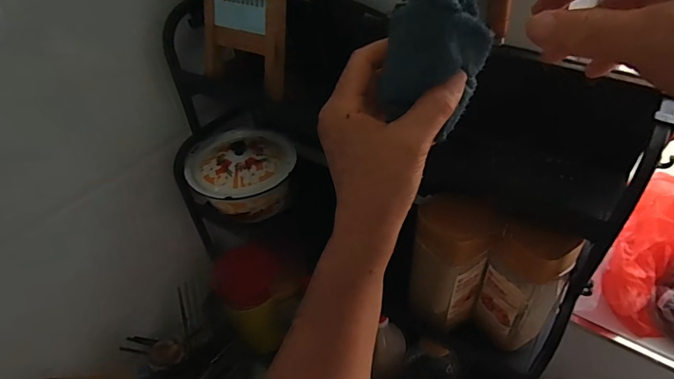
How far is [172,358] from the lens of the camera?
0.577 m

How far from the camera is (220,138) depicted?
0.625 meters

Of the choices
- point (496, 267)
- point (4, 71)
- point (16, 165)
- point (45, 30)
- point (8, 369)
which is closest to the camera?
point (496, 267)

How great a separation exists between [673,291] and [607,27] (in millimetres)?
522

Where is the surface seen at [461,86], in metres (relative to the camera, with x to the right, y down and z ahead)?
(0.078, -0.064, 0.264)

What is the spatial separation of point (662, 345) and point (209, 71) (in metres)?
0.678

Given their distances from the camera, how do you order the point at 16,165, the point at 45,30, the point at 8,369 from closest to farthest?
the point at 8,369 → the point at 16,165 → the point at 45,30

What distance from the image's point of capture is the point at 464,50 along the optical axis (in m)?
0.251

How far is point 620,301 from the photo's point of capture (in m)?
0.525

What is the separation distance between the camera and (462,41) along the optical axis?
244 mm

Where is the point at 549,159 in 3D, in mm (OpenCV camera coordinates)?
(206, -29, 402)

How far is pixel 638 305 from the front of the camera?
0.528 meters

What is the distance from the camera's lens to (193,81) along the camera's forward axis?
53.1 centimetres

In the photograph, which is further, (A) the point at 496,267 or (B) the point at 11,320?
(B) the point at 11,320

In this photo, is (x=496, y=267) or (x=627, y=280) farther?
(x=627, y=280)

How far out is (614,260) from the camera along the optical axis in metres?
0.532

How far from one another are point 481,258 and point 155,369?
0.448 meters

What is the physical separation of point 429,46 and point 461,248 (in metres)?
0.209

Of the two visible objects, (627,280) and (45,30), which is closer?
(627,280)

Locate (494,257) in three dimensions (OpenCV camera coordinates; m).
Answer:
(0.153, 0.066, 0.401)

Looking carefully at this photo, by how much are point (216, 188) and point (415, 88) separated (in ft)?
1.202

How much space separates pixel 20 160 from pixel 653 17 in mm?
752

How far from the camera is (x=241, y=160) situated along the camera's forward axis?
22.71 inches
